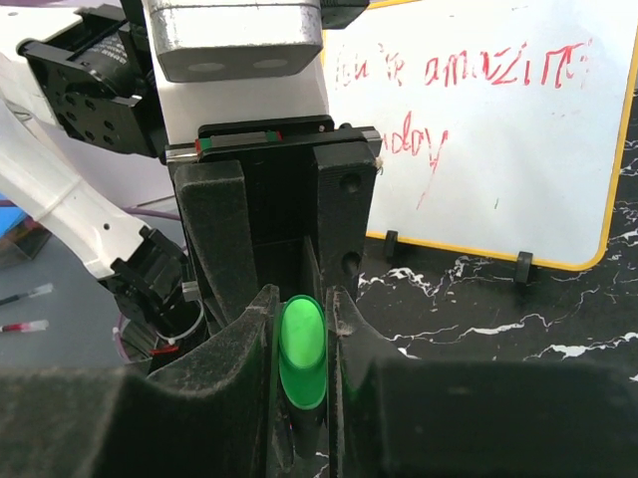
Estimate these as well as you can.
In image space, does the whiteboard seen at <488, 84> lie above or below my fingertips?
above

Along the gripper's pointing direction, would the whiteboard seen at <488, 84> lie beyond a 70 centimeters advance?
no

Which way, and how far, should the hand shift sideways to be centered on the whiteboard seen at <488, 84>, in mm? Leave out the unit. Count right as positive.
+179

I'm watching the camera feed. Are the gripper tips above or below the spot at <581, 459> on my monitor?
above

